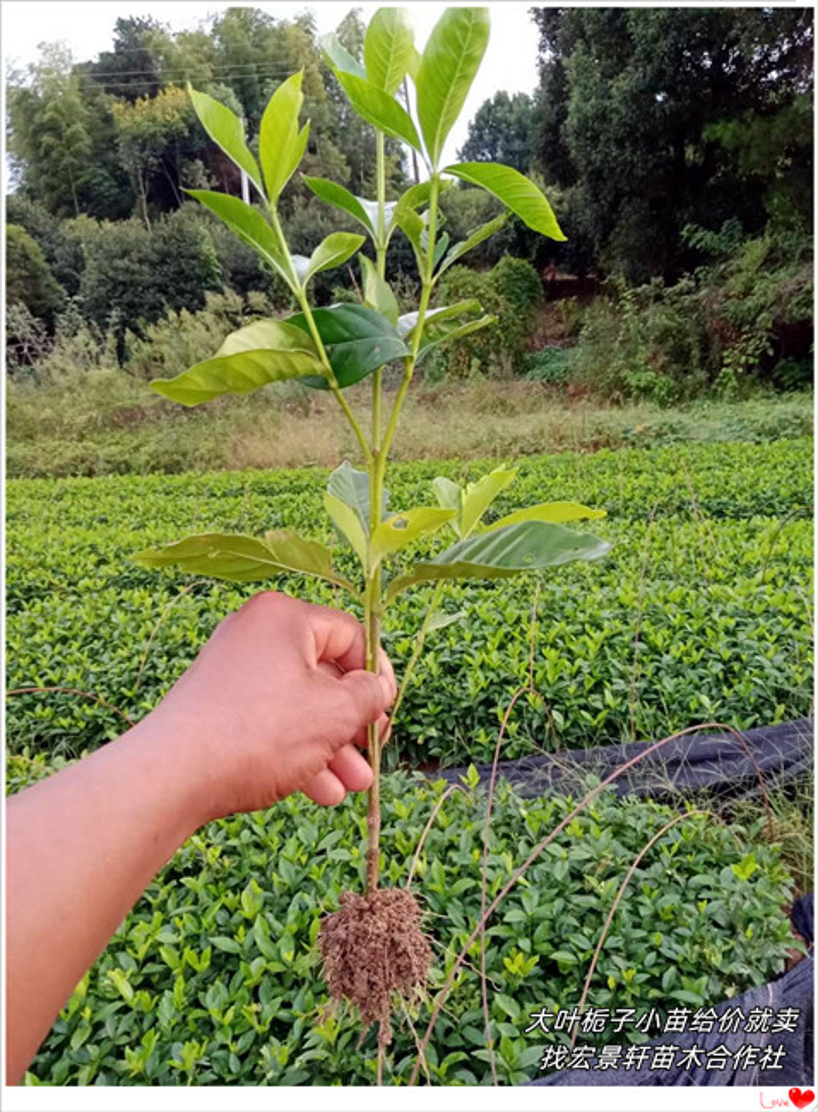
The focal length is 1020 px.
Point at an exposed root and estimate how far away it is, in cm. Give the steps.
Position in the image: (375, 953)
Endpoints: (375, 892), (380, 1044)
Span in pixels = √((380 − 375)² + (1044 − 892)²) = 152 px
True span ≈ 8.1 cm
Depth = focal length × true span ÷ span in pixels = 1020 × 8.1 ÷ 152 = 54.4 cm
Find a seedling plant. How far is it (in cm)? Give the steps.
Position in the image: (349, 360)
Endpoints: (375, 17), (384, 1035)
Span in pixels = √((384 − 375)² + (1035 − 17)²) = 1018 px
True span ≈ 47.4 cm
Depth = focal length × true span ÷ span in pixels = 1020 × 47.4 ÷ 1018 = 47.5 cm
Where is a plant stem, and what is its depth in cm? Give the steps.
Position in the image: (375, 517)
Endpoints: (370, 892), (380, 132)
Span in pixels = √((380 − 370)² + (892 − 132)²) = 760 px
True span ≈ 37.1 cm
Depth = focal length × true span ÷ span in pixels = 1020 × 37.1 ÷ 760 = 49.8 cm
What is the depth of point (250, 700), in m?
0.498
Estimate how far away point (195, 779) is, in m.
0.486
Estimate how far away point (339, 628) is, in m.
0.544
